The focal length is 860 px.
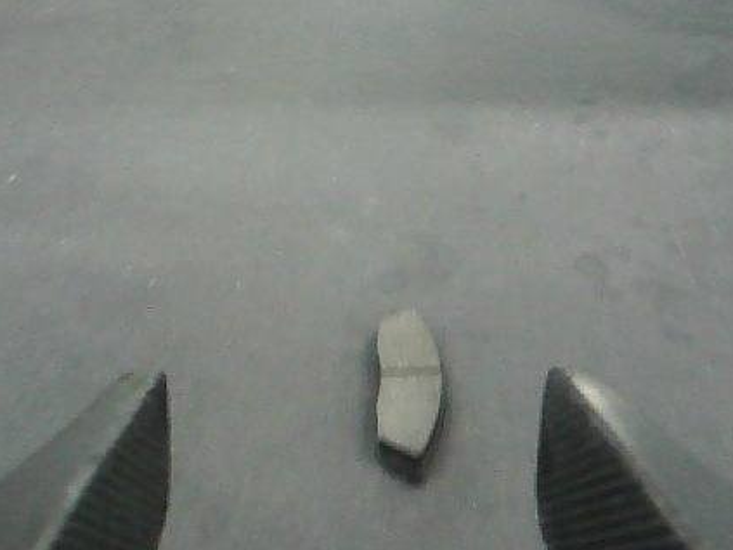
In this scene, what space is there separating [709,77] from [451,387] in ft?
1.37

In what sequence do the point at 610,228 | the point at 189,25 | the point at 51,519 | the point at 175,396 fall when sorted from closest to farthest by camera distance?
the point at 51,519
the point at 175,396
the point at 610,228
the point at 189,25

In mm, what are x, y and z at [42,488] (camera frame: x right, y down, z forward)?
(-32, 21, 86)

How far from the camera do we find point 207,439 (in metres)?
0.44

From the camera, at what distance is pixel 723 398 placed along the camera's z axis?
1.455 ft

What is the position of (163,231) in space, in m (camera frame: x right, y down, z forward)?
(-0.136, -0.029, 0.572)

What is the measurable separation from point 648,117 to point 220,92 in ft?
1.15

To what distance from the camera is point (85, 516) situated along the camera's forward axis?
0.09m

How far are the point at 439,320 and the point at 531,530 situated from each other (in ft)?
0.46

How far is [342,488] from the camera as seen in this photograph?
1.347 feet

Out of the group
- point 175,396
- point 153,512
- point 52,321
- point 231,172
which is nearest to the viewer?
point 153,512

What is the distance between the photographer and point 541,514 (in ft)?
0.46

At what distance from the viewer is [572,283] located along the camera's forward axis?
51.5cm

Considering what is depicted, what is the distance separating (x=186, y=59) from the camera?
774 millimetres

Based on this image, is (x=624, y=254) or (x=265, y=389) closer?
(x=265, y=389)

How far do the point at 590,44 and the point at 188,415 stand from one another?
1.707 feet

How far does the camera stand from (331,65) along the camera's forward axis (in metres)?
0.76

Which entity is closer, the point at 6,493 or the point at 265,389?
the point at 6,493

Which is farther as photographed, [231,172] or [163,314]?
[231,172]

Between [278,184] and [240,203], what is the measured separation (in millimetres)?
34

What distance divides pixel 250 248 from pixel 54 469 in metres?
0.47

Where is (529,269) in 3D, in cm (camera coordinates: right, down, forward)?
(10.0, -0.3, 52.7)

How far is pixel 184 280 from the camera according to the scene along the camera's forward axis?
0.53 m
